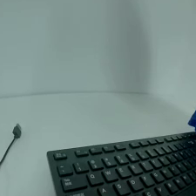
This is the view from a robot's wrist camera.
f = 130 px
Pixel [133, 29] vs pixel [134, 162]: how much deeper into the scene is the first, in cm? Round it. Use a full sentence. The depth gap between pixel [134, 162] and the farther pixel [133, 29] is 39 centimeters.
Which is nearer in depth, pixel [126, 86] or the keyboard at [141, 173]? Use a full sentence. Comparing pixel [126, 86] and the keyboard at [141, 173], the smaller distance from the camera belongs to the keyboard at [141, 173].
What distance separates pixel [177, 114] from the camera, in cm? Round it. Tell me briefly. The distance from the camera to pixel [177, 114] is 46 centimeters.
